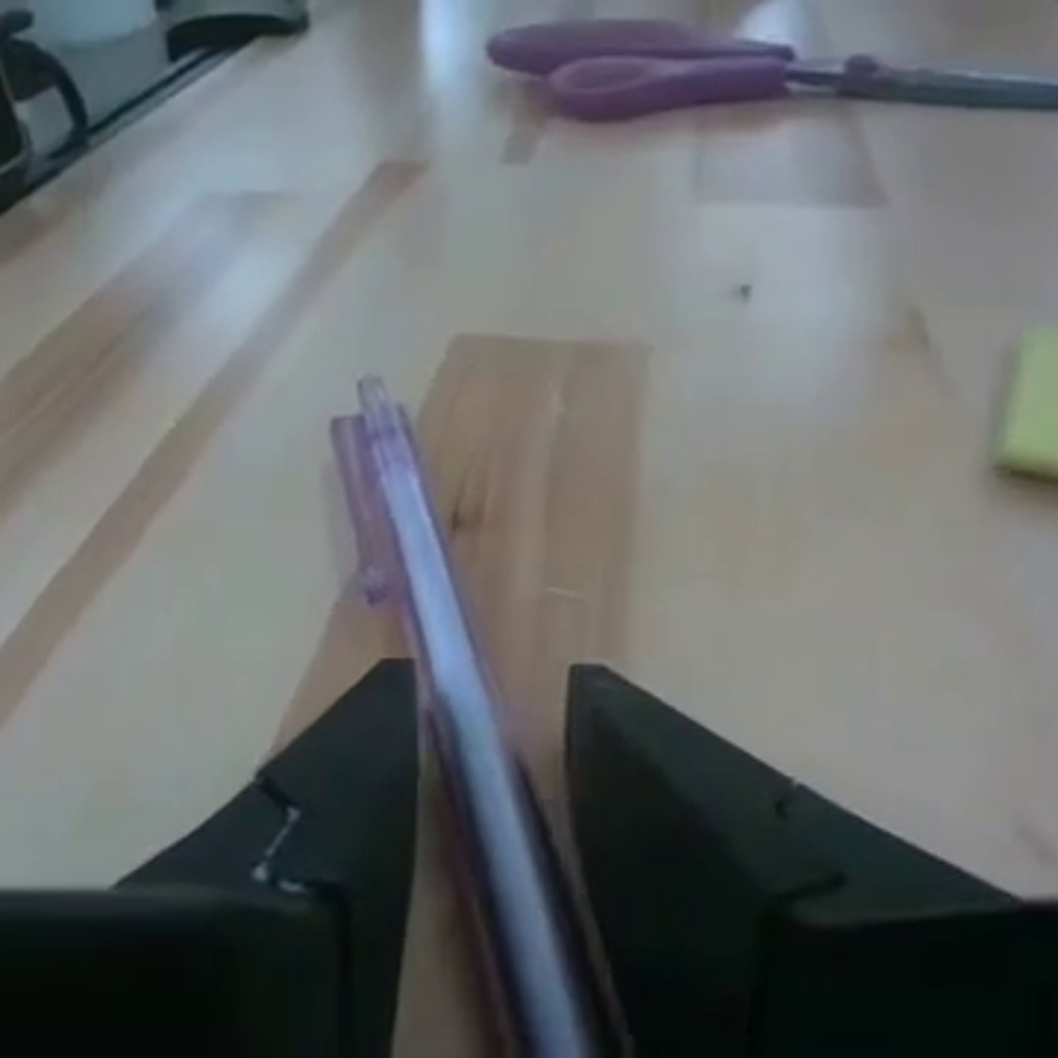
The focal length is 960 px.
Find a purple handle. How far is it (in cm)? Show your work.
Position in the image: (606, 89)
Edge pixels: (551, 90), (789, 86)
Apparent size = sqrt((789 - 551)^2 + (90 - 86)^2) = 238 px
Physical size ≈ 7.9 cm
Distance from the camera = focal length * physical size / apparent size = 960 * 7.9 / 238 = 31.9 cm
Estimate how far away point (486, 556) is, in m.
0.160
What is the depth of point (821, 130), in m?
0.293
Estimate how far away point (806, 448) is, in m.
0.175
